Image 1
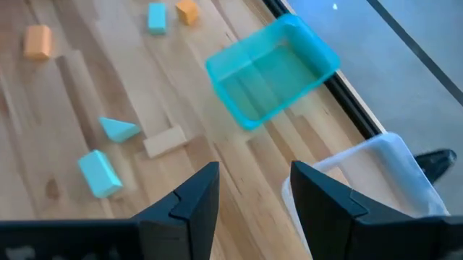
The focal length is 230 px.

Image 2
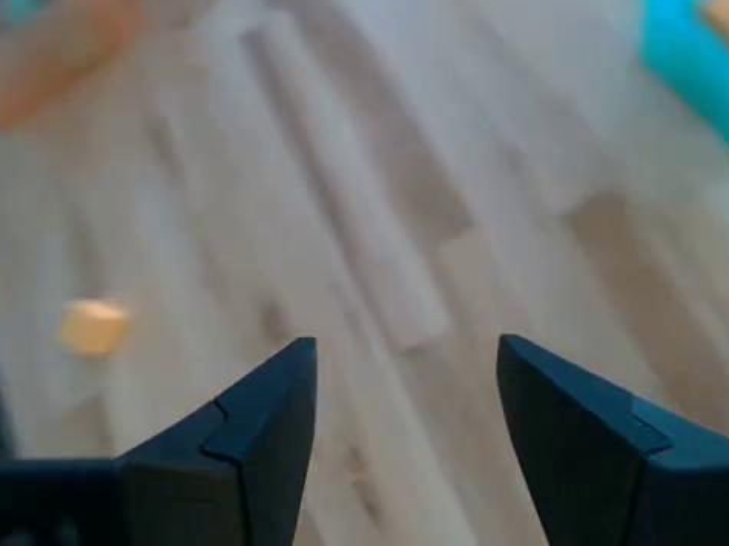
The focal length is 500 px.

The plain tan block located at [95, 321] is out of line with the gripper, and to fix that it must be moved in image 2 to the right.
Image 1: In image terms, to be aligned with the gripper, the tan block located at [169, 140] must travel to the right.
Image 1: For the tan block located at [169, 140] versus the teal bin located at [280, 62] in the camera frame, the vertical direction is down.
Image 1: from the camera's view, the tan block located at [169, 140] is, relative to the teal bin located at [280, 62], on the left.
